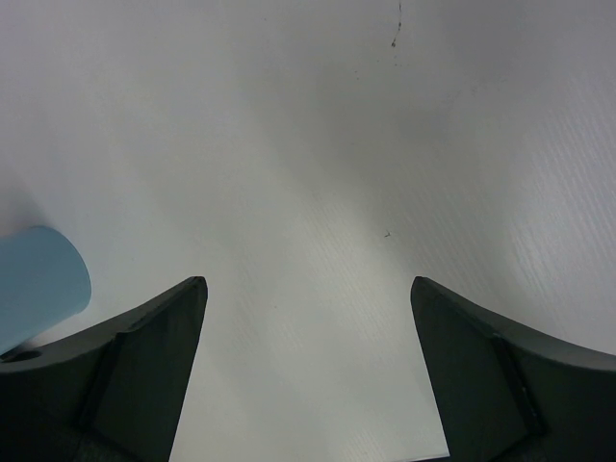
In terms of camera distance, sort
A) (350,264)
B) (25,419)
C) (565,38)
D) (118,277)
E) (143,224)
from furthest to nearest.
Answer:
(118,277) → (143,224) → (350,264) → (565,38) → (25,419)

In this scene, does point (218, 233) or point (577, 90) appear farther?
point (218, 233)

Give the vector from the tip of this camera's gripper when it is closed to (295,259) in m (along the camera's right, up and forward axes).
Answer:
(-0.011, 0.000, 0.146)

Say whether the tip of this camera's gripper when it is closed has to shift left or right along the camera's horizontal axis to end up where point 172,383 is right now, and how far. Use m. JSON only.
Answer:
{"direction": "left", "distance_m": 0.040}

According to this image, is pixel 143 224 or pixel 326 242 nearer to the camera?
pixel 326 242

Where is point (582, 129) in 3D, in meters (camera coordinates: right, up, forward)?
(0.149, 0.058, 0.205)

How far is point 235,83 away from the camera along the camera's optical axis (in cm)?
26.7

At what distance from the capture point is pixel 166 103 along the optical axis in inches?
11.51

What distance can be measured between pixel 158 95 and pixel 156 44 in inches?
1.43

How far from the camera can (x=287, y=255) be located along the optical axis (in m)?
0.297

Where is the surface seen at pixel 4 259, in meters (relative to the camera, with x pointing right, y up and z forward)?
(-0.280, -0.022, 0.339)

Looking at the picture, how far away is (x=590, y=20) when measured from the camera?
0.190 m

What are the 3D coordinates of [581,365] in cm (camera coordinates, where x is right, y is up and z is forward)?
(4.4, -2.1, 6.0)

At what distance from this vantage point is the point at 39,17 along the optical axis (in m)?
0.310

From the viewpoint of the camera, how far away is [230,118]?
0.910 feet

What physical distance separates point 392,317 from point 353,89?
164 millimetres

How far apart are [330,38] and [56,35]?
0.787ft

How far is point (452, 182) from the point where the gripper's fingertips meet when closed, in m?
0.137

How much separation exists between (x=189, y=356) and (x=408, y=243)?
6.84 inches

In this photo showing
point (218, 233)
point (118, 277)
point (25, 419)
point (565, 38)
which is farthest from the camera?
point (118, 277)

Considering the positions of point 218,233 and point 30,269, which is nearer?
point 218,233

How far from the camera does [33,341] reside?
47.2 cm

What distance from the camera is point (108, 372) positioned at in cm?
7.8

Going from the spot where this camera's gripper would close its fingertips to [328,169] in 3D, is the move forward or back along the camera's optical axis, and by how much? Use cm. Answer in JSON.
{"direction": "forward", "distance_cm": 11.4}

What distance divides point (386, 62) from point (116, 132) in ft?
0.756

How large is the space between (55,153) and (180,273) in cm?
16.7

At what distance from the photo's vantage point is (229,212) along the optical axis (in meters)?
0.304
